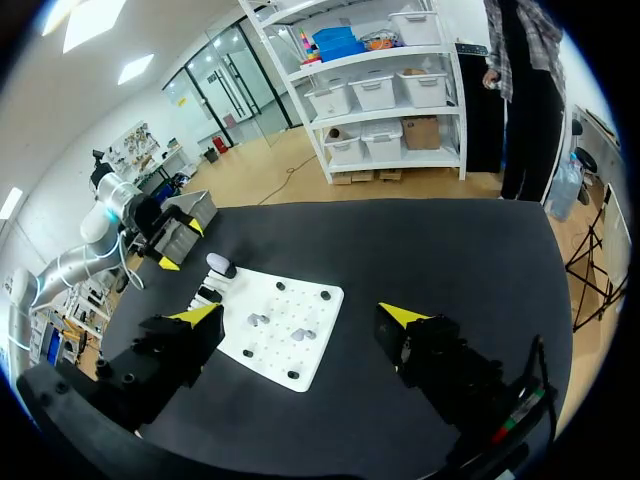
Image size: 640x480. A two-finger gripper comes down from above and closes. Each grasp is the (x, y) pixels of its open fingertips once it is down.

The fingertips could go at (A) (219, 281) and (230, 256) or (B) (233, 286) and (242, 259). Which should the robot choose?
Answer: A

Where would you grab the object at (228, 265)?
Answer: [[217, 278], [229, 258]]

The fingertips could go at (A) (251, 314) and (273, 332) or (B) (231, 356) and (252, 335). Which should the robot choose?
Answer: A

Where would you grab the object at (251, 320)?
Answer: [[250, 337], [272, 306]]

